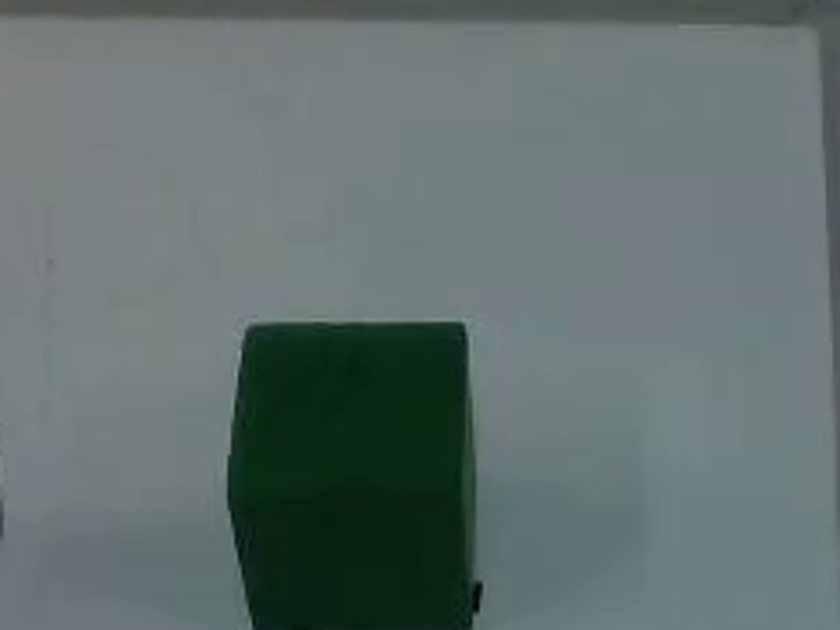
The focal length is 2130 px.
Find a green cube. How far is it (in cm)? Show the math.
Location: (351, 414)
Edge pixels: (229, 479), (474, 479)
Apparent span = 474 − 229 = 245 px
True span ≈ 4.9 cm
Depth = focal length × true span ÷ apparent span = 2130 × 4.9 ÷ 245 = 42.6 cm
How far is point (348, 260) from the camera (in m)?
0.546
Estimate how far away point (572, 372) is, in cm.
51.8
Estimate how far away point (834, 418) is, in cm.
50.6
